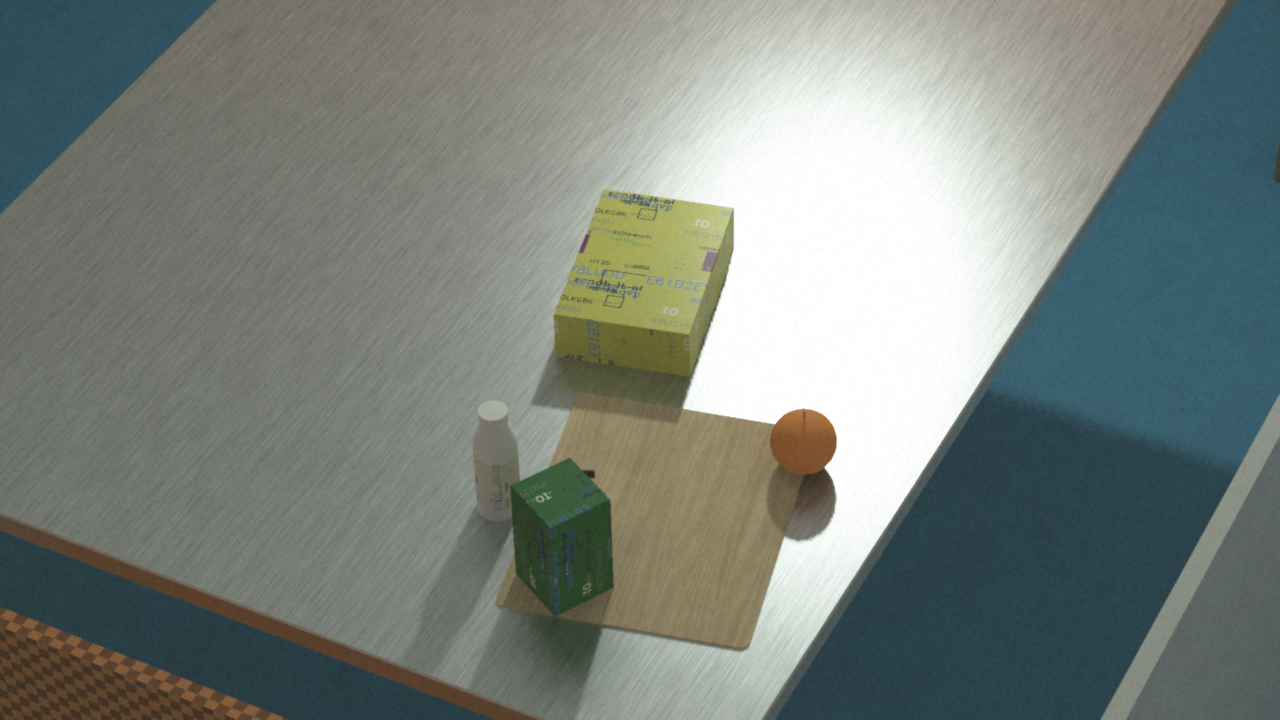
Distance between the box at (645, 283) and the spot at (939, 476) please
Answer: 1.01 m.
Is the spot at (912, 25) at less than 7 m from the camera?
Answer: Yes.
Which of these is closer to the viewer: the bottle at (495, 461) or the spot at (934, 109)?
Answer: The bottle at (495, 461).
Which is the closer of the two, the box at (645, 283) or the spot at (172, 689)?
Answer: The spot at (172, 689).
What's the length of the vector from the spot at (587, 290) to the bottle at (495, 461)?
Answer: 0.30 m.
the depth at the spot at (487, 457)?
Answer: 3.39 m.
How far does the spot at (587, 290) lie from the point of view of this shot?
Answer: 3.62 m.
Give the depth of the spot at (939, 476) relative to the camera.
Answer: 4.53 m.
